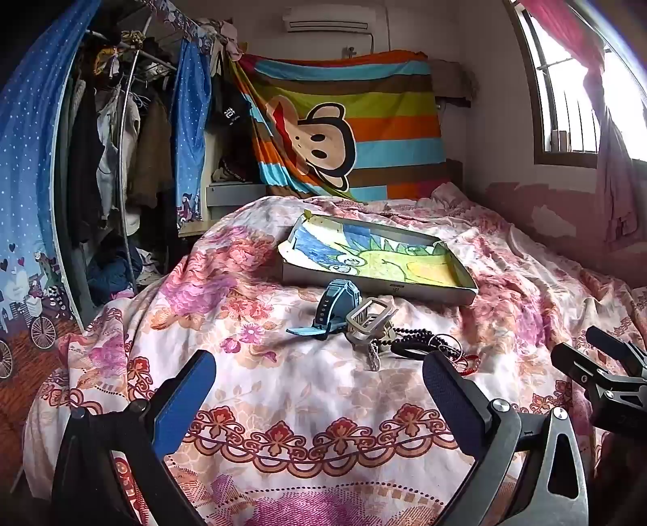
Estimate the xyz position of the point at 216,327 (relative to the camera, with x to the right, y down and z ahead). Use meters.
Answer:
(-0.114, 0.050, 0.257)

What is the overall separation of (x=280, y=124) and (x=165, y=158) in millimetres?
879

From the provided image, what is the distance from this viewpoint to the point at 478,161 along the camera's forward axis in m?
1.526

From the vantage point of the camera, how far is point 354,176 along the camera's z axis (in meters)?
1.672

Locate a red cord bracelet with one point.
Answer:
[469, 362]

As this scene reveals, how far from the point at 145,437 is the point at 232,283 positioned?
12.58 inches

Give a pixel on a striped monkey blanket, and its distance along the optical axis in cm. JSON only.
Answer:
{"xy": [343, 121], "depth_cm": 150.3}

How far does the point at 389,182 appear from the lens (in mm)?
1696

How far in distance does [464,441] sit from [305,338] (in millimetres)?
226

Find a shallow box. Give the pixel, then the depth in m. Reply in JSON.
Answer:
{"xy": [378, 283], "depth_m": 0.380}

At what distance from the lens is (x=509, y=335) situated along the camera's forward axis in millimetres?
257

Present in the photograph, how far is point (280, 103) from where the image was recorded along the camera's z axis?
1386mm

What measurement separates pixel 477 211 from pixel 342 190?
93.2 centimetres

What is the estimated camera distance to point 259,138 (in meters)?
1.265

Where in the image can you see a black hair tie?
(410, 350)

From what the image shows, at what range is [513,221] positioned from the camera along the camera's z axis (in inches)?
46.94

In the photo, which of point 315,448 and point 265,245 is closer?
point 315,448

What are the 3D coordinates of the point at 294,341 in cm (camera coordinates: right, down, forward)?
(-2.7, 6.6, 27.2)

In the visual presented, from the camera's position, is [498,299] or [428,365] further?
[498,299]

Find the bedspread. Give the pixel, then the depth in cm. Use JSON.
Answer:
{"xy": [283, 384], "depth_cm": 21.9}

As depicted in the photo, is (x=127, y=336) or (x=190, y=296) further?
(x=190, y=296)

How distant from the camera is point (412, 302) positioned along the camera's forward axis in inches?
15.22

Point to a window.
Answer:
(566, 101)
